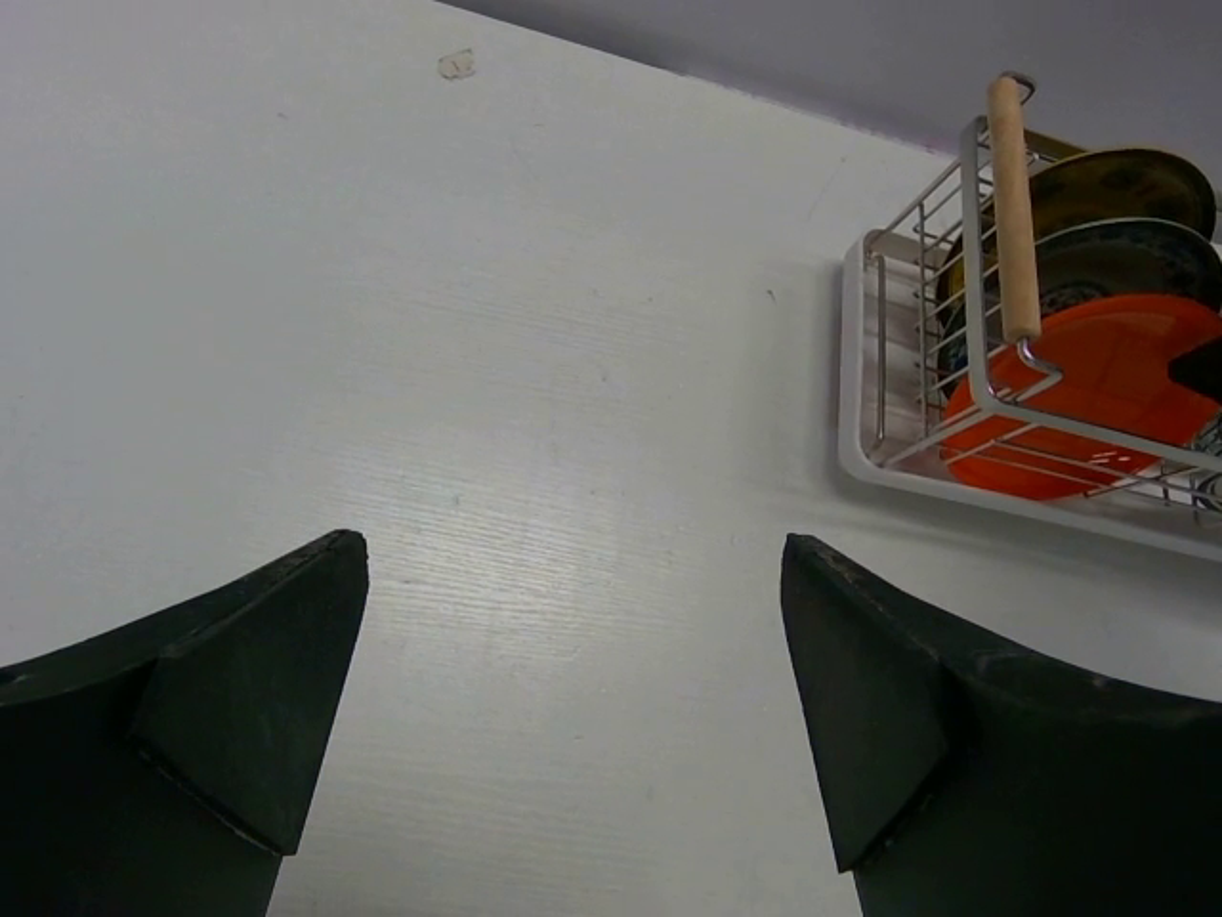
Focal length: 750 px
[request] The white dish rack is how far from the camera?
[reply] 47.2 cm.
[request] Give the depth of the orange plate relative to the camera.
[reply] 39.2 cm.
